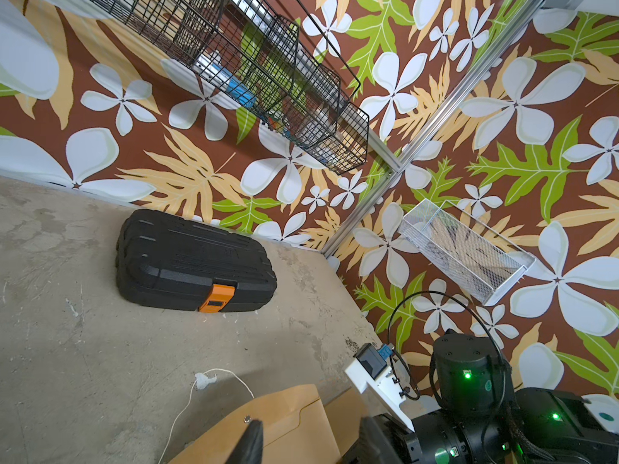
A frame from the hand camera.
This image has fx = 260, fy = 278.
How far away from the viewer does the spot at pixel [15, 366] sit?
~24.2 cm.
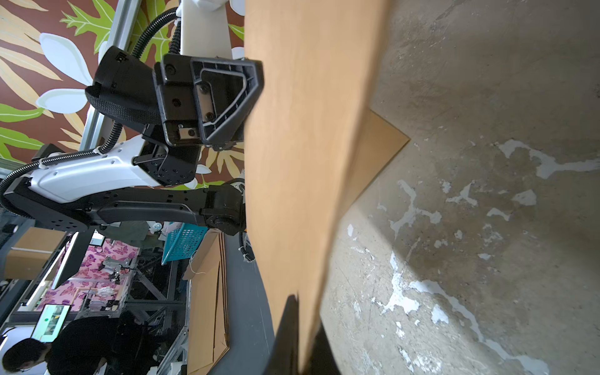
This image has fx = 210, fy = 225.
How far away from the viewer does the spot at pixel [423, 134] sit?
~28.2 cm.
